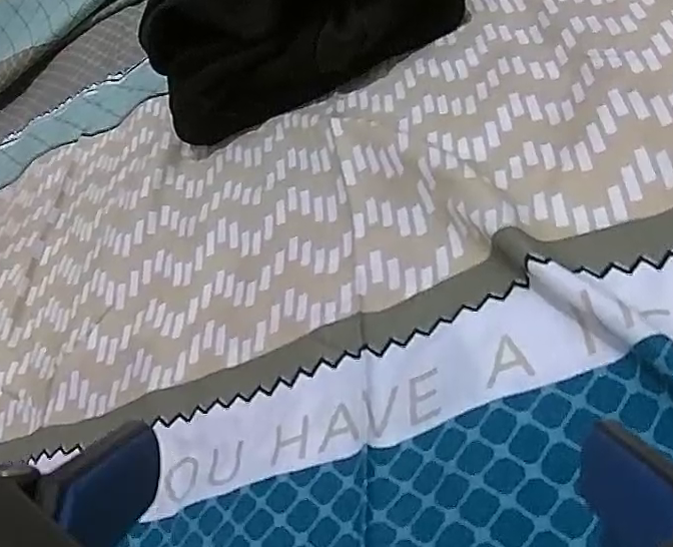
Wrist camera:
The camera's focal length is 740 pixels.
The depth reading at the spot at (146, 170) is 0.42 m.
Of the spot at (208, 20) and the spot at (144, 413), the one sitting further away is the spot at (208, 20).
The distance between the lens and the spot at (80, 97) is 0.58 m.
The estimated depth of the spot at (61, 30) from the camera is 0.67 m.
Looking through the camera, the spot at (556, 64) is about 0.30 m away.
